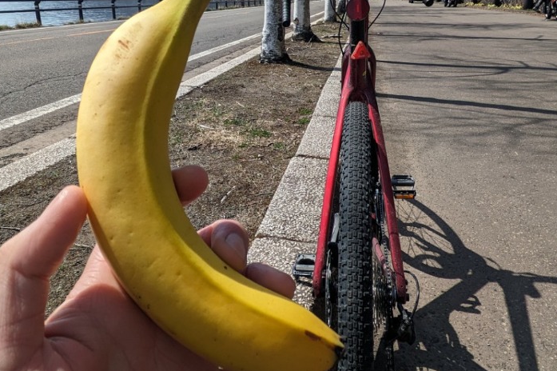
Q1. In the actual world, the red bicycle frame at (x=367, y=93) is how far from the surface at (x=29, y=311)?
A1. Roughly 30.1 inches

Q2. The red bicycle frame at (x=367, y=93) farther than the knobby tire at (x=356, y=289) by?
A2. Roughly 12.9 inches

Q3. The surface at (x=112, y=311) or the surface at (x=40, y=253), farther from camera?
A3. The surface at (x=112, y=311)

